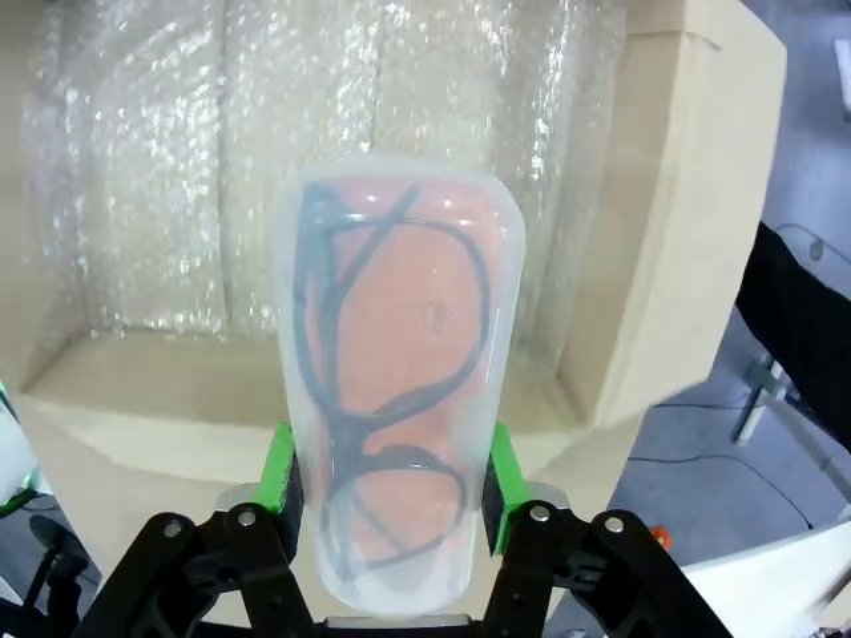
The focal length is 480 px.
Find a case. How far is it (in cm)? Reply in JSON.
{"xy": [396, 386], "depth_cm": 11.9}
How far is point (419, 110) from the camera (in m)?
0.253
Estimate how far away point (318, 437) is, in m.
0.126
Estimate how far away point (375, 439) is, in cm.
12.5
